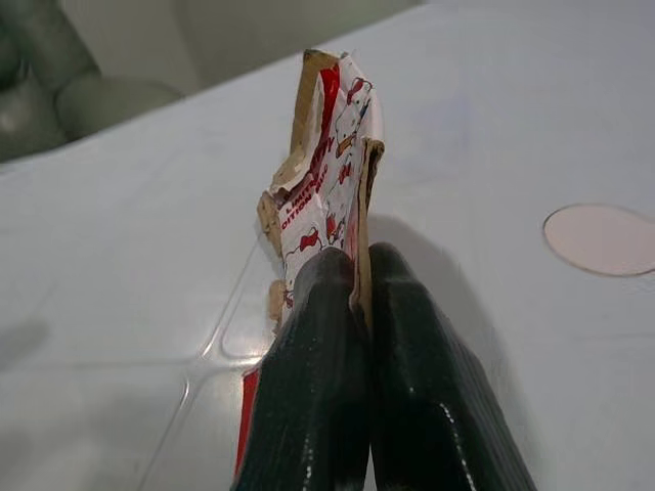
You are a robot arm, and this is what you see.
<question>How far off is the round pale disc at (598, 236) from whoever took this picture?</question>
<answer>Roughly 173 mm.</answer>
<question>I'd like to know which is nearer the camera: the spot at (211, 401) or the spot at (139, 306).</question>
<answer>The spot at (211, 401).</answer>
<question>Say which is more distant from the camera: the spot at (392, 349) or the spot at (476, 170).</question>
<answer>The spot at (476, 170).</answer>
